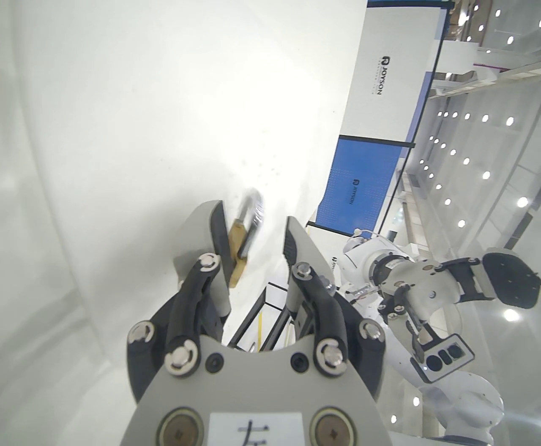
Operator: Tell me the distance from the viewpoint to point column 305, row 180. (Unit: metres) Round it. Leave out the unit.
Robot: 0.38
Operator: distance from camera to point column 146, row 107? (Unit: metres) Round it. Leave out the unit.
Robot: 0.09
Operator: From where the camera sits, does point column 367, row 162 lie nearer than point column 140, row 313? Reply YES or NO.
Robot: NO
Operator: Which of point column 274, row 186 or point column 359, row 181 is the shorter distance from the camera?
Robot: point column 274, row 186
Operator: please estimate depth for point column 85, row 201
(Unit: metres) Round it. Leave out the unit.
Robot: 0.08
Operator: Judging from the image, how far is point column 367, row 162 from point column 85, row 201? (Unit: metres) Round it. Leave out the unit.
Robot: 2.99
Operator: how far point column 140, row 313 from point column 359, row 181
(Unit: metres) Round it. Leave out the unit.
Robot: 3.02
